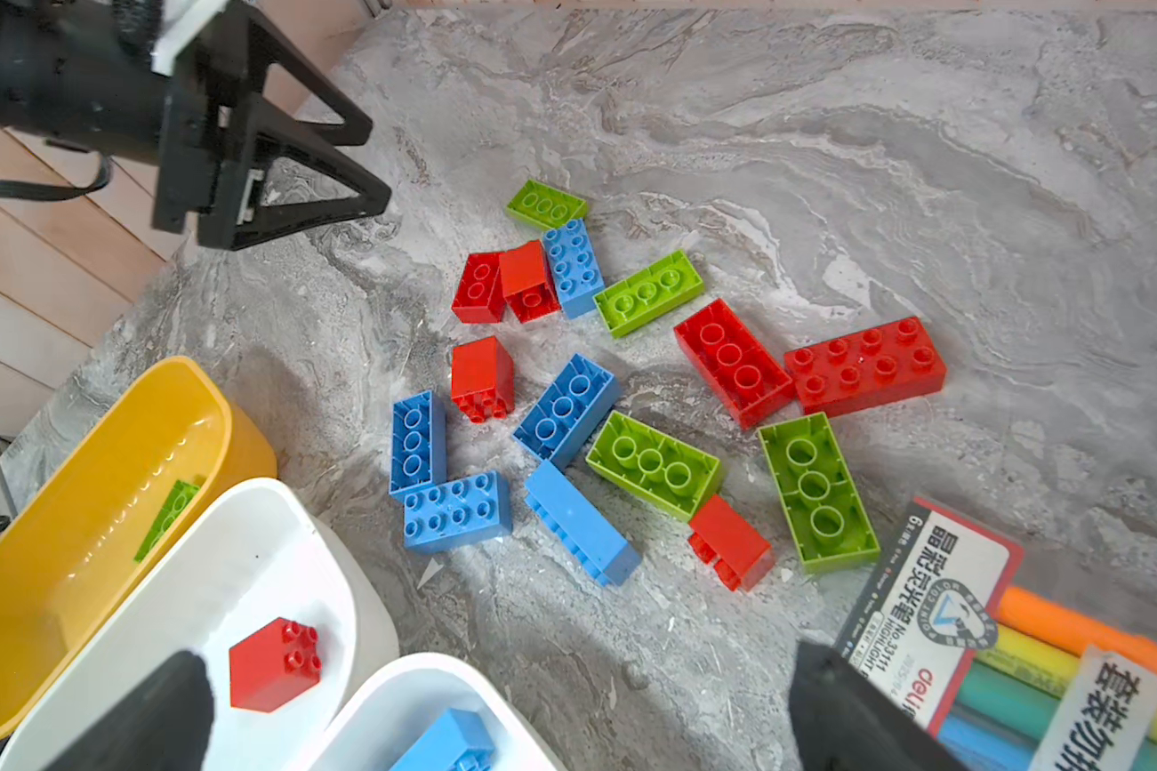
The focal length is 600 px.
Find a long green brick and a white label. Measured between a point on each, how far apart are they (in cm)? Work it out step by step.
Long green brick: at (638, 457), depth ≈ 32.4 cm
White label: at (1096, 735), depth ≈ 20.5 cm
Offset across the image ≈ 14.5 cm
Depth offset = 32.4 − 20.5 = 11.9 cm
Distance = √(offset across the image² + depth offset²) = √(14.5² + 11.9²) = 18.8 cm
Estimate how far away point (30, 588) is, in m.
0.484
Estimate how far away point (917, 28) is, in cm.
41.0
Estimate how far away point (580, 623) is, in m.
0.314
